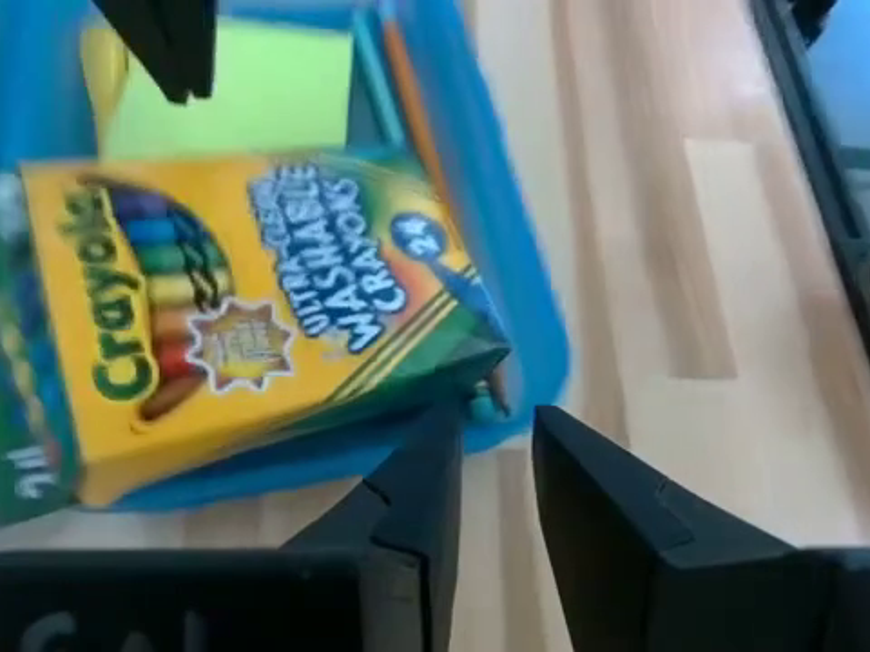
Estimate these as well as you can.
The breadth of the yellow-green crayon box is about 3.6 in.
